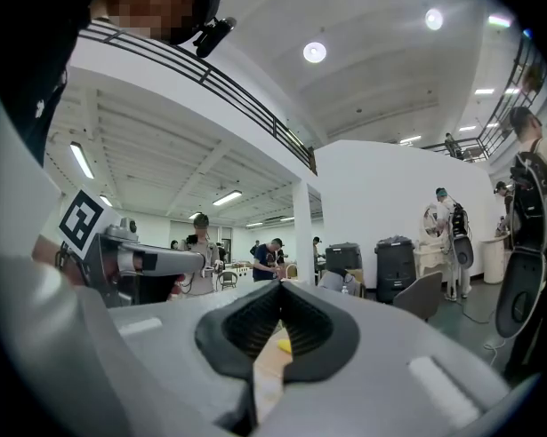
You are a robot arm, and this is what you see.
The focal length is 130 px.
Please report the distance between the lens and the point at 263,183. Approximately 3.04m
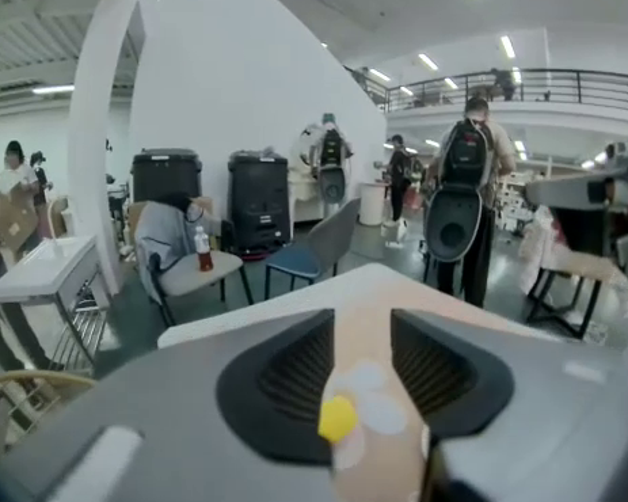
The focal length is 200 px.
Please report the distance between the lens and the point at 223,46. Approximately 1.58m
